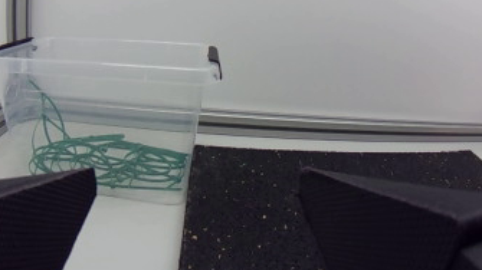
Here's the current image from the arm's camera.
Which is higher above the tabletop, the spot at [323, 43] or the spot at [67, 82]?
the spot at [323, 43]
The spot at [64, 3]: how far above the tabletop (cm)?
22.2 cm
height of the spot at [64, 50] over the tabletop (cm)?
15.2 cm
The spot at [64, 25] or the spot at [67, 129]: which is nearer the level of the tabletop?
the spot at [67, 129]
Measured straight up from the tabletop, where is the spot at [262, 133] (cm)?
0.0 cm
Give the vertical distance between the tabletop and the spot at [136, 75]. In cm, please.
16.2 cm
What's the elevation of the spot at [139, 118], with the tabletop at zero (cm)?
11.3 cm
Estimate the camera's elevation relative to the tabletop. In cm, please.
24.2 cm
